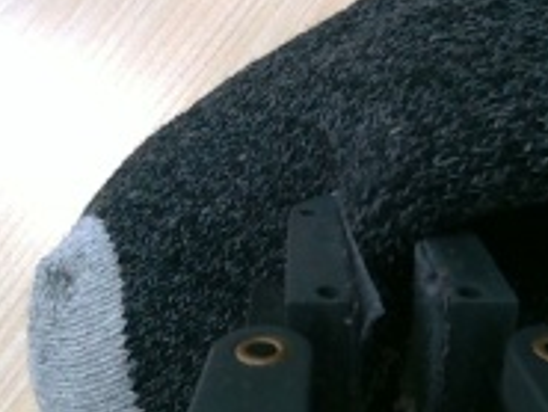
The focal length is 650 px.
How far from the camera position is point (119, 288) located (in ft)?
0.425

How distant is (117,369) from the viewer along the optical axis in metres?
0.125

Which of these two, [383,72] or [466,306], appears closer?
[466,306]

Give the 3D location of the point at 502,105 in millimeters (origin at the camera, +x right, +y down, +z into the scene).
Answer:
(32, -14, 87)

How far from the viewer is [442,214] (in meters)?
0.087

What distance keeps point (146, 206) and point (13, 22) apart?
230 mm

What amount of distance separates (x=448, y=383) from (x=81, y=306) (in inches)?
3.41

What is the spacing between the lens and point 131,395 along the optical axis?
12.1 cm

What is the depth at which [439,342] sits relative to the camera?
2.97 inches

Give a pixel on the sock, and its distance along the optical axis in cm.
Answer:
(519, 69), 8.9 cm

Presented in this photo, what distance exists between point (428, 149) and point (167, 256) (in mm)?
56

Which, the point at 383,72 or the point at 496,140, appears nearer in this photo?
the point at 496,140

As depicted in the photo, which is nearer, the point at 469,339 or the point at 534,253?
the point at 469,339

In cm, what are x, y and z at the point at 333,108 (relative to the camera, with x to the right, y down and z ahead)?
(1.1, -1.7, 11.4)

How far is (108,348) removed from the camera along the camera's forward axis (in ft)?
0.419

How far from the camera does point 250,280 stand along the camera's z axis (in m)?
0.108

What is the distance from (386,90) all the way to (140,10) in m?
0.186

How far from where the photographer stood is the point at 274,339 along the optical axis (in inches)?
2.86
